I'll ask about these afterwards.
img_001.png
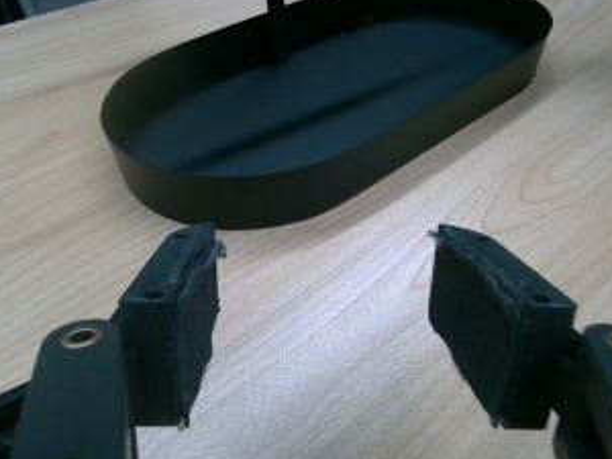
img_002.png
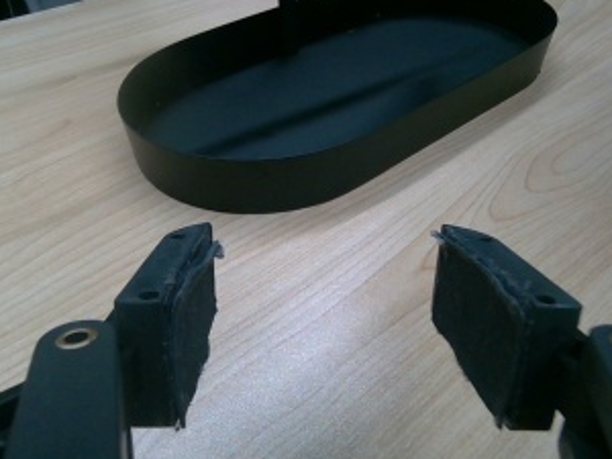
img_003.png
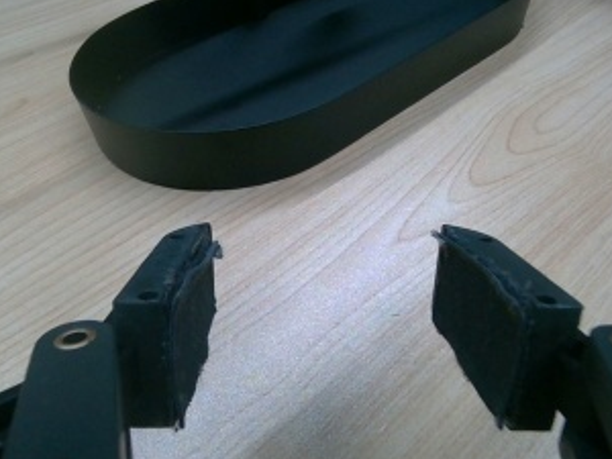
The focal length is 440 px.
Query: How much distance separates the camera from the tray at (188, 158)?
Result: 18.0 cm
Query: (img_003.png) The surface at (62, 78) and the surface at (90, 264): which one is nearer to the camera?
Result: the surface at (90, 264)
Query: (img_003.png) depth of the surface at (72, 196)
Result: 19.4 cm
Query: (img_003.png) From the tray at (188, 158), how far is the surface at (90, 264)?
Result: 5.7 cm
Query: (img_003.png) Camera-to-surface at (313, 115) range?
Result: 18.2 cm
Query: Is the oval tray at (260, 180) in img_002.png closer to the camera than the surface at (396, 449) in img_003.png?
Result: no
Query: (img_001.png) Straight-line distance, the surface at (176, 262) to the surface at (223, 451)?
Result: 7.9 cm
